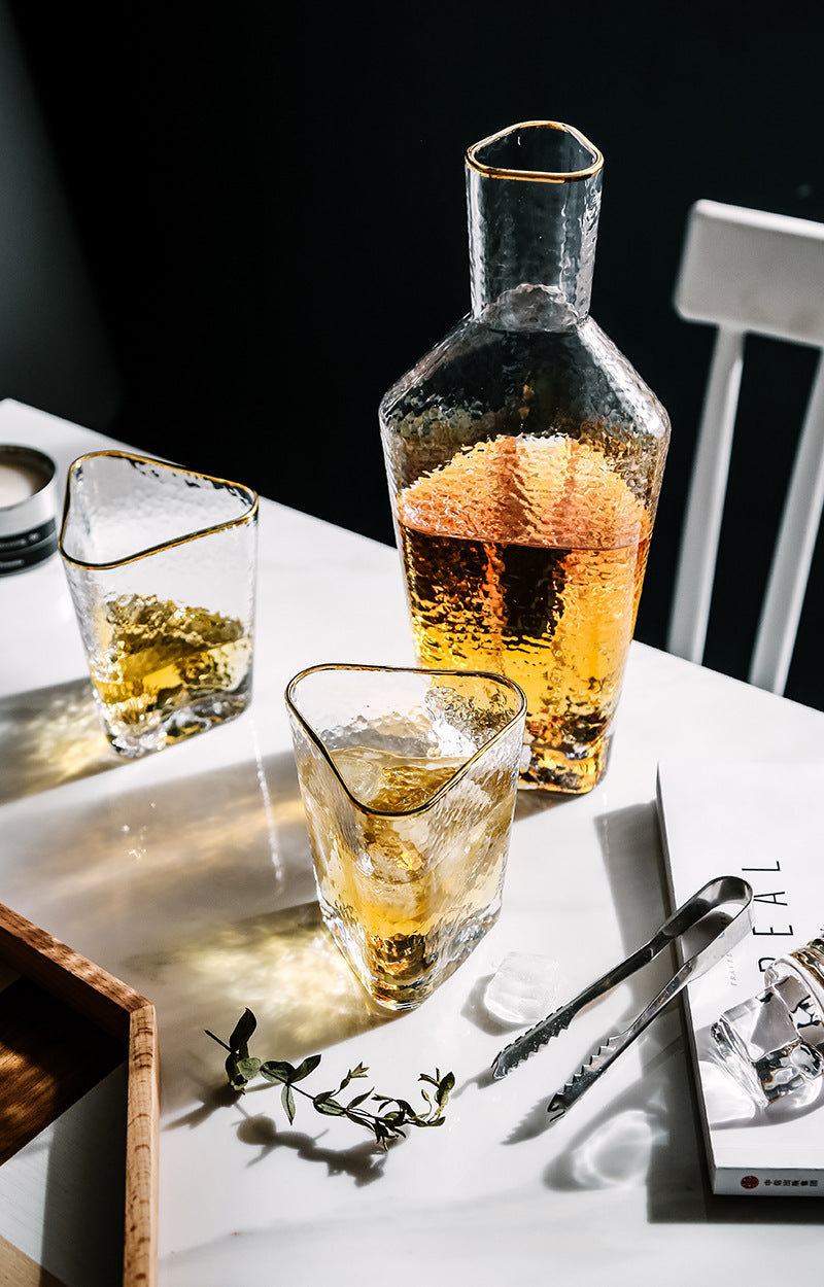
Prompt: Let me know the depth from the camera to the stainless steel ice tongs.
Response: About 63.5 cm

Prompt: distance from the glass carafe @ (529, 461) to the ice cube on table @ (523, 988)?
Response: About 19.1 cm

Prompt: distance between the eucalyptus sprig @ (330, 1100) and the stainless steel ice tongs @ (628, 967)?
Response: About 11.6 cm

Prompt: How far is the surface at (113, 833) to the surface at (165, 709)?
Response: About 6.3 cm

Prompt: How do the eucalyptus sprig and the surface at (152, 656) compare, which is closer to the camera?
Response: The eucalyptus sprig

